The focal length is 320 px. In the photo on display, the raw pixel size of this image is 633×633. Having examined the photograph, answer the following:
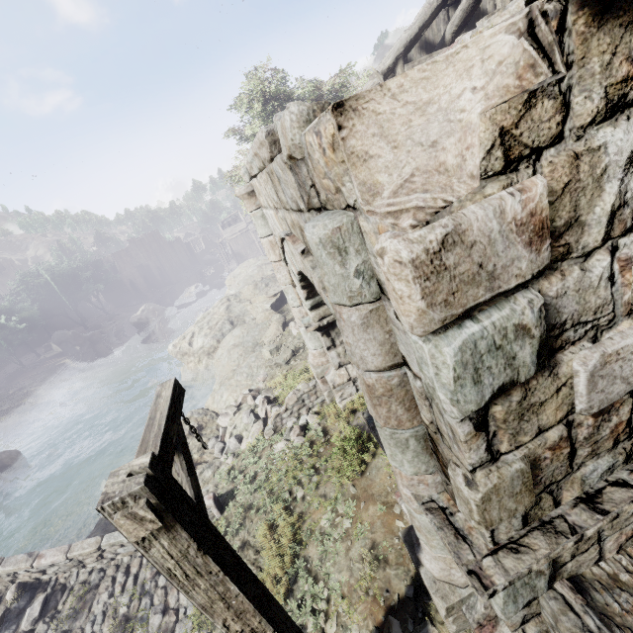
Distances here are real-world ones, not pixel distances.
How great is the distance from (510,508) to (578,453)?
696 millimetres

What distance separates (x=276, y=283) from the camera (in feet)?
77.1

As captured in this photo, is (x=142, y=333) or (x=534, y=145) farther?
(x=142, y=333)

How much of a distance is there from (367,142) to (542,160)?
877 millimetres

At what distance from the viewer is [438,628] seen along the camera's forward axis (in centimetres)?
407

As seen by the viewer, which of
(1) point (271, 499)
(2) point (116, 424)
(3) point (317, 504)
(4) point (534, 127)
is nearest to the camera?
(4) point (534, 127)

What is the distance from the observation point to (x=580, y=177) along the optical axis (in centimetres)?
166

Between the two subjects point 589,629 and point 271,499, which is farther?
point 271,499

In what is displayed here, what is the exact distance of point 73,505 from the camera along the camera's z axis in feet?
45.4

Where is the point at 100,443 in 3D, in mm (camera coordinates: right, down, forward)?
(-12760, 7504, 18688)

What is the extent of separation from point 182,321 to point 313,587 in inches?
1612

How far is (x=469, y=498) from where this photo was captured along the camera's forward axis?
2320 millimetres

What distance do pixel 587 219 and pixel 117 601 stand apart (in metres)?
10.7

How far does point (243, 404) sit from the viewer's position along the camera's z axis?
1199 centimetres

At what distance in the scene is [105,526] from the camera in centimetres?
912

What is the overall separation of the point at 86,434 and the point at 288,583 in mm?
21081

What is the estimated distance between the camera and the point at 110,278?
196 ft

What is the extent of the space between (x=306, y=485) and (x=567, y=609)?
5.05 m

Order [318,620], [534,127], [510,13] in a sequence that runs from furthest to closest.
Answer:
1. [318,620]
2. [510,13]
3. [534,127]

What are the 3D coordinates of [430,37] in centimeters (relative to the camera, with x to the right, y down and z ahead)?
(561, -1372, 1554)

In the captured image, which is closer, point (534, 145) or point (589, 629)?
point (534, 145)

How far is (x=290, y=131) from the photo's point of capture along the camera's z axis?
240 centimetres

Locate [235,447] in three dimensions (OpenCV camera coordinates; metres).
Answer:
(-2.70, 4.40, 10.62)
